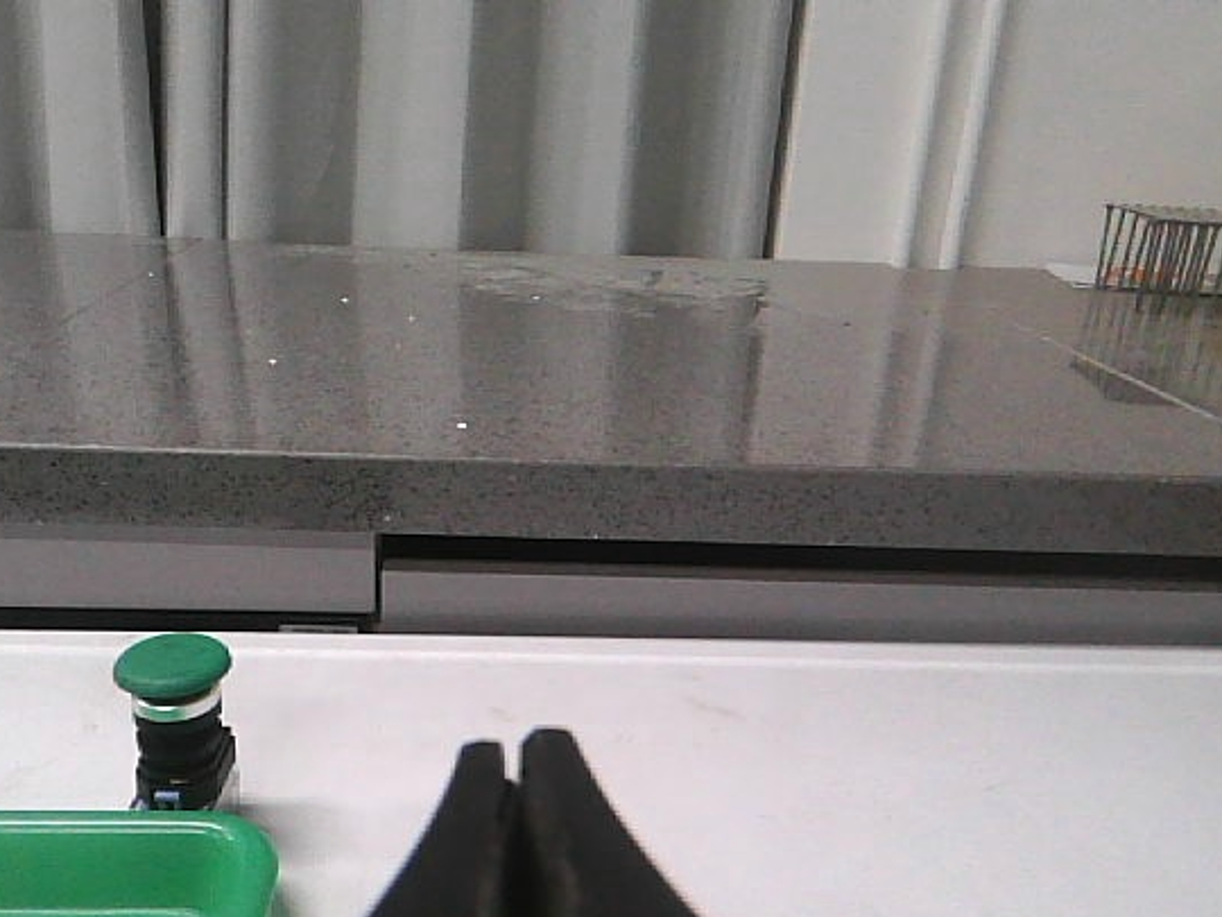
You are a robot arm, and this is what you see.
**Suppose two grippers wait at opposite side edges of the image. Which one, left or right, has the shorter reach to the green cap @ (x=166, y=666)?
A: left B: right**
A

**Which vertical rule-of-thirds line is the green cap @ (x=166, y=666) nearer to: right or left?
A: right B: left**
B

